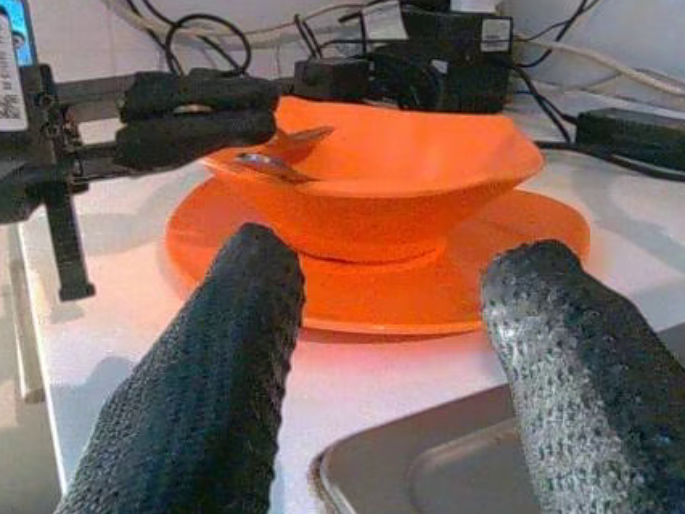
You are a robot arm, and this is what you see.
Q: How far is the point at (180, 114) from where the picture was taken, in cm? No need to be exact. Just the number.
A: 25
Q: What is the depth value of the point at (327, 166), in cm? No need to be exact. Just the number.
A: 40
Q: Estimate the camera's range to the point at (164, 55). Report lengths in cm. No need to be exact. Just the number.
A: 74
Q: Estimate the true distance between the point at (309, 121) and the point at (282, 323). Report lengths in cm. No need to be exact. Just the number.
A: 35
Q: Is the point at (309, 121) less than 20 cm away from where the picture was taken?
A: No.
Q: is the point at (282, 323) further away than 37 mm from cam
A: Yes.
